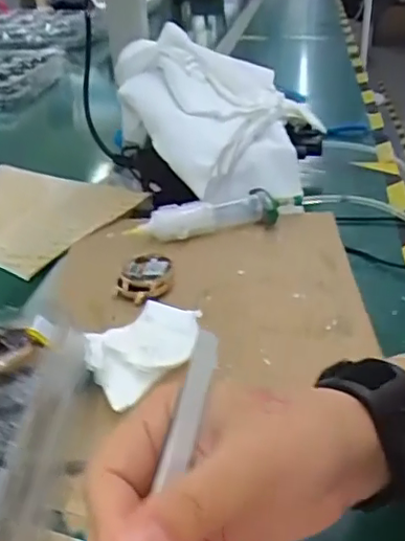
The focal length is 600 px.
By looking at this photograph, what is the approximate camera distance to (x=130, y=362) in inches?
15.62

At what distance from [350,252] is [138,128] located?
29.0cm

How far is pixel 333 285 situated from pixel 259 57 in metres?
1.43

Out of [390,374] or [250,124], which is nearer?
[390,374]

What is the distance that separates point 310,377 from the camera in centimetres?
39.5

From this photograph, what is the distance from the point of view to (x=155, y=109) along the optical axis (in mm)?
644

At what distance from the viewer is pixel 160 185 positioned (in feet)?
2.16

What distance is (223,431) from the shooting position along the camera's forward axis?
0.22 meters

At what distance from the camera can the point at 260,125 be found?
627 mm

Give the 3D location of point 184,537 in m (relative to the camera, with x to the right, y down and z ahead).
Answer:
(-0.006, 0.082, 0.179)

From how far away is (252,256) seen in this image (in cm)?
54.1

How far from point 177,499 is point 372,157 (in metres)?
0.66

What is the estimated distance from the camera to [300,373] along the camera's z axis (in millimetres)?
395

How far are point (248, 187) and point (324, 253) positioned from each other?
0.12 metres

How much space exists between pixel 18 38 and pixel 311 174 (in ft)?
4.19

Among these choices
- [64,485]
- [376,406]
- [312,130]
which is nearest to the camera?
[376,406]

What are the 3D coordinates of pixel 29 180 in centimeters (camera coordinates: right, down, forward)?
(-21.2, -11.0, 76.3)

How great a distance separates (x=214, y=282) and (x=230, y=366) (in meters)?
0.11

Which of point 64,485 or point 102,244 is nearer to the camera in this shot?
point 64,485

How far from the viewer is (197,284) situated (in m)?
0.49

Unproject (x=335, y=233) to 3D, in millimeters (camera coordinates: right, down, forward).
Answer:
(131, -36, 589)

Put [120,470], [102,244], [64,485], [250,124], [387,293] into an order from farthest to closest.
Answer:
[250,124] > [102,244] > [387,293] > [64,485] > [120,470]

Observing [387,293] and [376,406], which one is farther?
[387,293]
